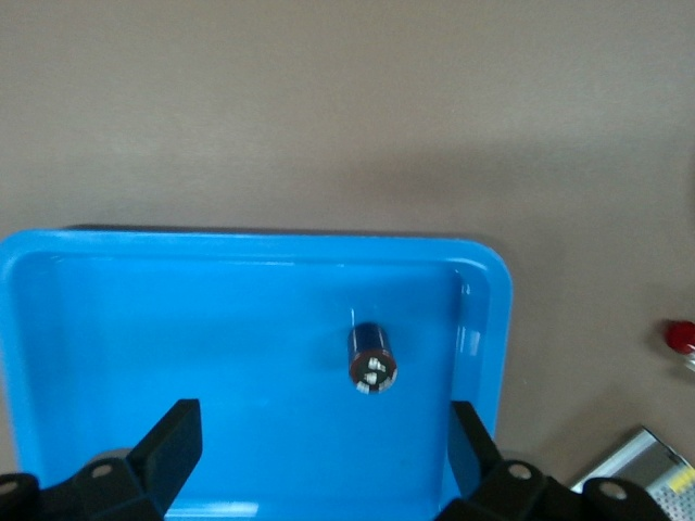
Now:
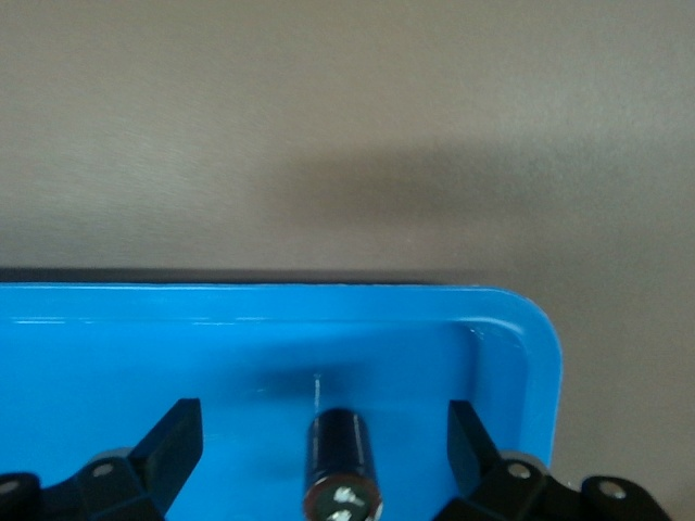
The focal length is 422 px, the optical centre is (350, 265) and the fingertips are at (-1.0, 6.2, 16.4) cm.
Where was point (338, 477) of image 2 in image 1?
[370, 353]
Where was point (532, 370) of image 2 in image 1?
[492, 293]
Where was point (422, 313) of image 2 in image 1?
[421, 255]
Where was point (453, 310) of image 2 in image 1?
[441, 254]
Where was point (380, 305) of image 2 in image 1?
[393, 250]
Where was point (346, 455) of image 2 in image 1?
[374, 344]
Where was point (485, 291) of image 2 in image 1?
[463, 242]
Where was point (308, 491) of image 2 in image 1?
[352, 361]
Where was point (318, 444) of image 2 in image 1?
[356, 341]
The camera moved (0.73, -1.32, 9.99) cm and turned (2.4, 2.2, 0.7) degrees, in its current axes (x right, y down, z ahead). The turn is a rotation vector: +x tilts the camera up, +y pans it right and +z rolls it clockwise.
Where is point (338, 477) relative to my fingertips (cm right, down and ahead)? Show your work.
Same point in image 1: (370, 353)
Lens distortion: small
Corrected for the turn = (370, 353) rotated by (-2.4, -2.2, -0.7) degrees = (355, 371)
Parallax in y = 371 - 477 = -106 px
Pixels from centre = 371 - 265 = 106 px
Depth = (focal length * move down - pixels from centre * move ahead) / parallax = (422 * (-1.32) - 106 * 9.99) / (-106) = (-557.04 - 1058.94) / (-106) = -1615.98 / (-106) = 15.2 cm
Right of the camera = (x - centre x) * depth / focal length = (338 - 350) * 15.2 / 422 = -0.4 cm
Down from the camera = (y - centre y) * depth / focal length = (477 - 265) * 15.2 / 422 = 7.6 cm
Offset = (right, down, depth) - fingertips = (-0.4, 7.6, 15.2) - (-1.0, 6.2, 16.4) = (0.6, 1.4, -1.2) cm
Between the fingers? maybe
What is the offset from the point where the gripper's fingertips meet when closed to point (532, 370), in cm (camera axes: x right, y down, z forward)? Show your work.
Same point in image 1: (492, 293)
Lens distortion: small
Corrected for the turn = (492, 293) rotated by (-2.4, -2.2, -0.7) degrees = (475, 309)
Parallax in y = 309 - 370 = -61 px
Pixels from centre = 309 - 265 = 44 px
Depth = (focal length * move down - pixels from centre * move ahead) / parallax = (422 * (-1.32) - 44 * 9.99) / (-61) = (-557.04 - 439.56) / (-61) = -996.6 / (-61) = 16.3 cm
Right of the camera = (x - centre x) * depth / focal length = (532 - 350) * 16.3 / 422 = 7.0 cm
Down from the camera = (y - centre y) * depth / focal length = (370 - 265) * 16.3 / 422 = 4.1 cm
Offset = (right, down, depth) - fingertips = (7.0, 4.1, 16.3) - (-1.0, 6.2, 16.4) = (8.0, -2.1, -0.1) cm
Between the fingers? no
